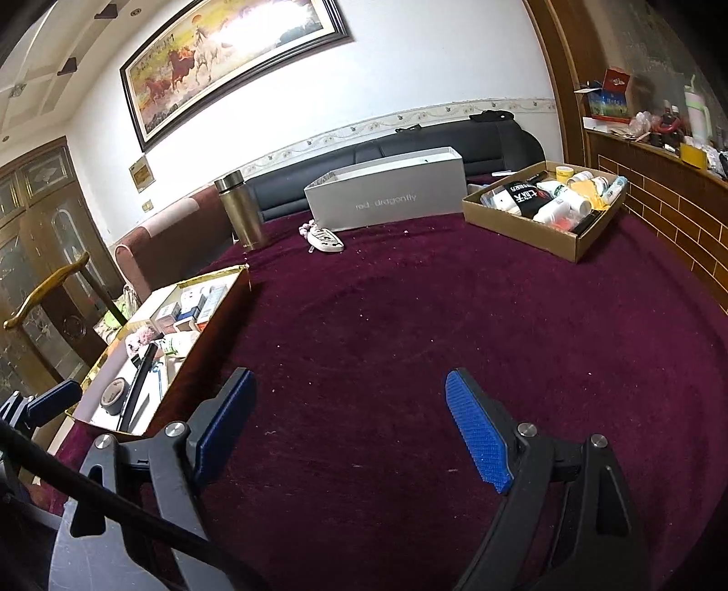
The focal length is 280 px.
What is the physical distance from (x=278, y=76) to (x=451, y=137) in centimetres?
112.5

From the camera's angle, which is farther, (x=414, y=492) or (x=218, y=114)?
(x=218, y=114)

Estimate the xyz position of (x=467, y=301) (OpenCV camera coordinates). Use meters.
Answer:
(0.118, 0.003, 0.266)

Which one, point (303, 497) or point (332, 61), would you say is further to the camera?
point (332, 61)

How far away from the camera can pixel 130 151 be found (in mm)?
1687

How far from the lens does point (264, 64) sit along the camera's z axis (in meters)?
1.233

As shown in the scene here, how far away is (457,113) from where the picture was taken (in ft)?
4.238

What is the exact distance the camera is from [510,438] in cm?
6.5

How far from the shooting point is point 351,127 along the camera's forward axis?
1474mm

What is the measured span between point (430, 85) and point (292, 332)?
5.443 feet

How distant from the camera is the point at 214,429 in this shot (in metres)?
0.072

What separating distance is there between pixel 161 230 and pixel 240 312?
1.243 metres

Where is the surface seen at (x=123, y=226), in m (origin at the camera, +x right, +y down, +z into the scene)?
(-2.414, -0.773, 2.197)

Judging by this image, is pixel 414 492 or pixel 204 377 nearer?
pixel 414 492

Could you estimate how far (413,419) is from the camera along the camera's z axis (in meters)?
0.181

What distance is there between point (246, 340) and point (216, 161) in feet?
6.342

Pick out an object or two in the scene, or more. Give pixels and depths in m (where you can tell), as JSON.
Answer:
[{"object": "grey box", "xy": [387, 200], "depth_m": 0.460}, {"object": "metal flask", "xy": [241, 209], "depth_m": 0.564}, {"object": "maroon tablecloth", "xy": [410, 318], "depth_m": 0.271}, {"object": "brown cardboard box", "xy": [578, 246], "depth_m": 0.234}, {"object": "wooden cabinet doors", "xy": [46, 218]}]

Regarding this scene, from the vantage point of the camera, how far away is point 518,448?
0.062m
